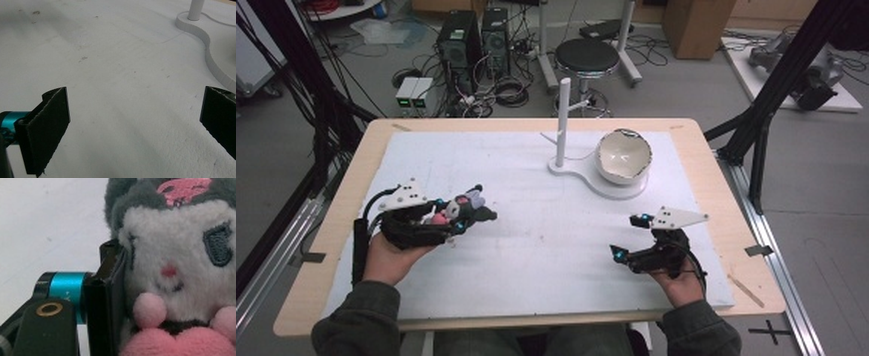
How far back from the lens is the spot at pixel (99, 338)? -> 7.7 centimetres
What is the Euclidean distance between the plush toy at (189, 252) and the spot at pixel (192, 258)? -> 0.2 centimetres
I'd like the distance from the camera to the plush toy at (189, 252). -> 7.6 centimetres
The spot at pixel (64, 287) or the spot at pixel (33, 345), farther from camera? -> The spot at pixel (64, 287)
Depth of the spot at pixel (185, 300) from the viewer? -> 7.8 centimetres
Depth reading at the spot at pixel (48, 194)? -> 31.5 centimetres
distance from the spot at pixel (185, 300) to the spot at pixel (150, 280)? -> 1.1 centimetres
